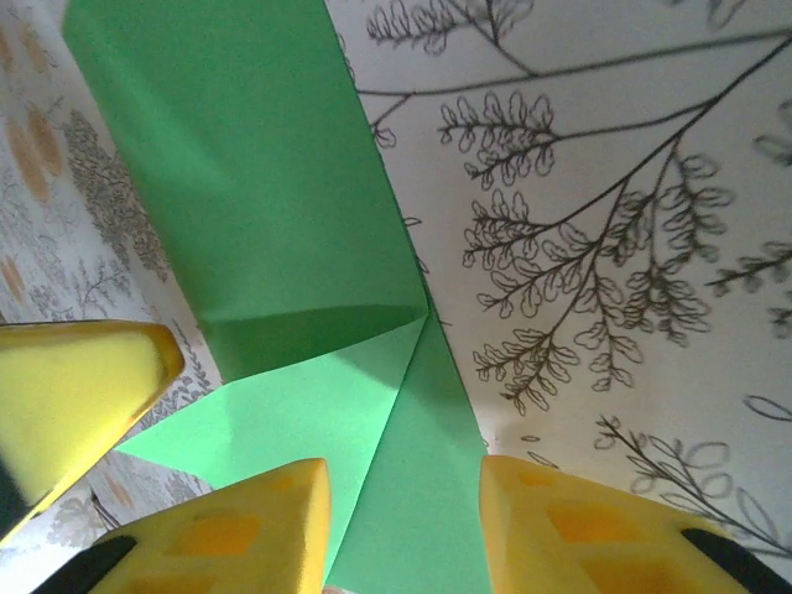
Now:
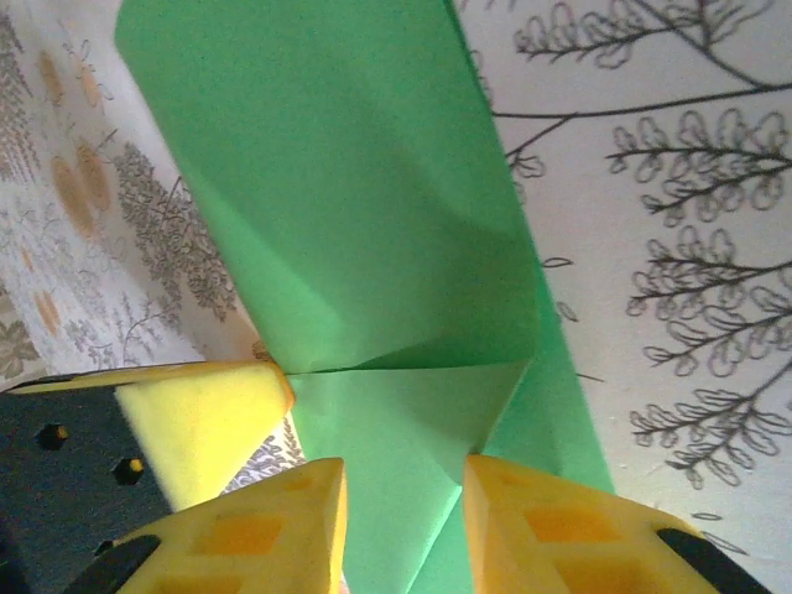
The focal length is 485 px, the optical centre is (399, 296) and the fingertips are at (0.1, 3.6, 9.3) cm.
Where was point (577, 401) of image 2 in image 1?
[444, 346]
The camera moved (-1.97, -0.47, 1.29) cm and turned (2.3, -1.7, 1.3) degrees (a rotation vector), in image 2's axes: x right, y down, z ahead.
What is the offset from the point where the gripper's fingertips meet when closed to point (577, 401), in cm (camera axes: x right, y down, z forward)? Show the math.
Same point in image 1: (444, 346)
Lens distortion: small
Corrected for the turn = (444, 346) rotated by (-2.3, 1.7, -1.3) degrees = (460, 365)
Disparity in x = 460 - 577 = -117 px
Pixels from centre = 460 - 399 = 61 px
Depth = (focal length * move right - pixels from centre * move ahead) / disparity = (485 * (-1.97) - 61 * 1.29) / (-117) = (-955.45 - 78.69) / (-117) = -1034.14 / (-117) = 8.8 cm
Right of the camera = (x - centre x) * depth / focal length = (577 - 399) * 8.8 / 485 = 3.2 cm
Down from the camera = (y - centre y) * depth / focal length = (401 - 296) * 8.8 / 485 = 1.9 cm
Offset = (right, down, depth) - fingertips = (3.2, 1.9, 8.8) - (0.1, 3.6, 9.3) = (3.1, -1.7, -0.5) cm
Is that point where the fingertips would close? maybe
